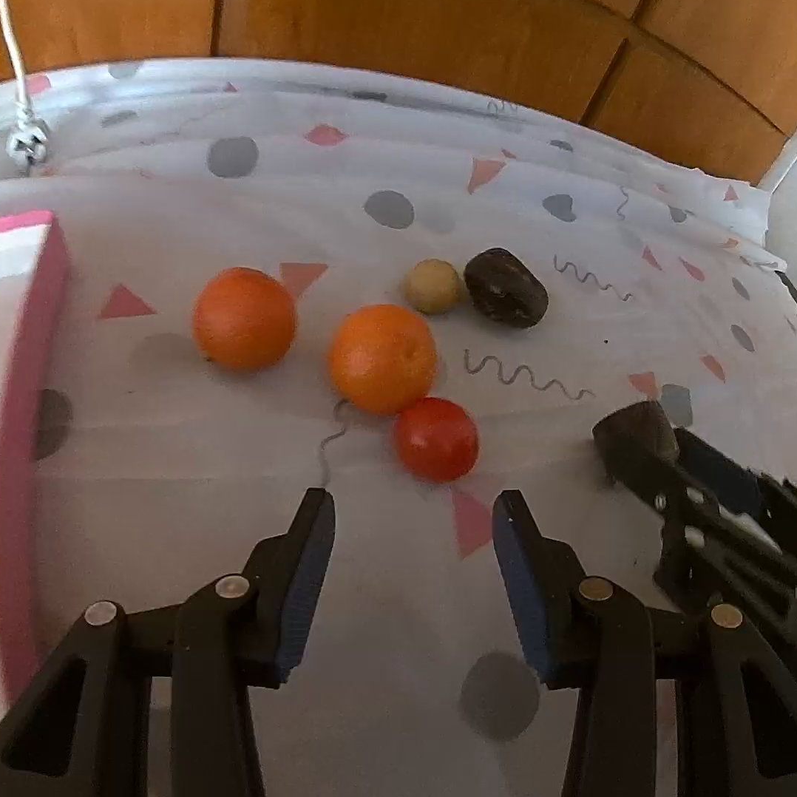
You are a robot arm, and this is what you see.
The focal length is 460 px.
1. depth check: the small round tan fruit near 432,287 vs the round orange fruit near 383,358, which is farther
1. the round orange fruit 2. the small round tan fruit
2. the small round tan fruit
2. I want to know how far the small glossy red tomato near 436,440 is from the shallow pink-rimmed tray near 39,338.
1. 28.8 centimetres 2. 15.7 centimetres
2. 15.7 centimetres
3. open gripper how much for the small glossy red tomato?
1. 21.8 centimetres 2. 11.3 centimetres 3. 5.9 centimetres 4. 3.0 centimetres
4. 3.0 centimetres
